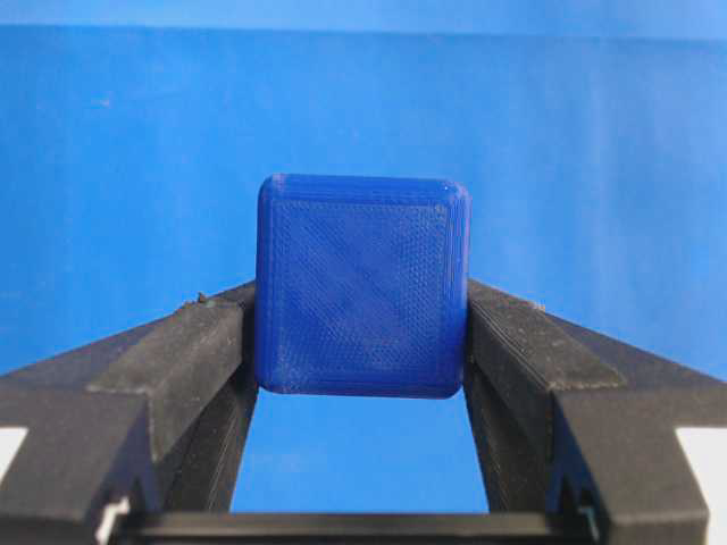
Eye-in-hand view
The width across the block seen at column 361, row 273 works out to 0.038 m.
